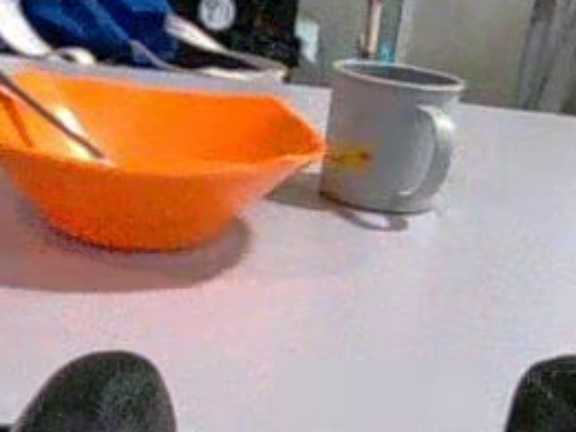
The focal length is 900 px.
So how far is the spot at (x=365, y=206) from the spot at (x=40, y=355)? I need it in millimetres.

265

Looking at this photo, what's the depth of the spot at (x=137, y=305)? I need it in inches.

14.3

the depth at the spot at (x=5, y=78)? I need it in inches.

18.3

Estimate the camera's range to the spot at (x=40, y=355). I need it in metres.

0.310

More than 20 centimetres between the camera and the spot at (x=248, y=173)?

yes

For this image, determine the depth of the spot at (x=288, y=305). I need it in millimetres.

383

